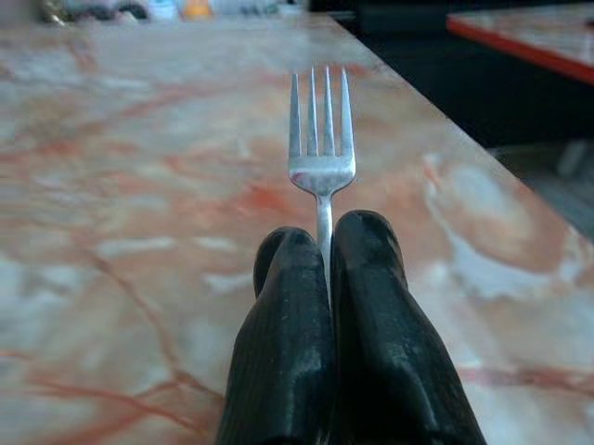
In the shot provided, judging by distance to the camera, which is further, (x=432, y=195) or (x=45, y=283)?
(x=432, y=195)

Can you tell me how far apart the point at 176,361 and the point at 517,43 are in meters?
0.628

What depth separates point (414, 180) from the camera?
0.789 ft

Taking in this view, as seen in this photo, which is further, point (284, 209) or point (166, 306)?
point (284, 209)

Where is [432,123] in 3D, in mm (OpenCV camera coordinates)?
(110, -82, 310)

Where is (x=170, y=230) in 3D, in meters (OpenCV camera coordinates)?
(-0.071, 0.004, 0.205)

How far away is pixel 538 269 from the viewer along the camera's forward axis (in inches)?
6.99

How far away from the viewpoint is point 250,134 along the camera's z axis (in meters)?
0.297

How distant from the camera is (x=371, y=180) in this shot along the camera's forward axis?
241mm

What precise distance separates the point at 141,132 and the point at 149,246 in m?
0.149

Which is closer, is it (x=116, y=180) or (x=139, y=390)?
(x=139, y=390)

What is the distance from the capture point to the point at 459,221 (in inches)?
8.16

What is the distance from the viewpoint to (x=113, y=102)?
0.360m

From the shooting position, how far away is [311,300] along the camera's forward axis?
66mm

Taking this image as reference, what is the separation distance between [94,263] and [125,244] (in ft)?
0.059

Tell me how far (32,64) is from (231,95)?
0.296 metres

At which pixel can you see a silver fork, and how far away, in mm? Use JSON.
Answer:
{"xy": [322, 171], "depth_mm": 126}

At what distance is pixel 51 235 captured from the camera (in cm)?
20.4
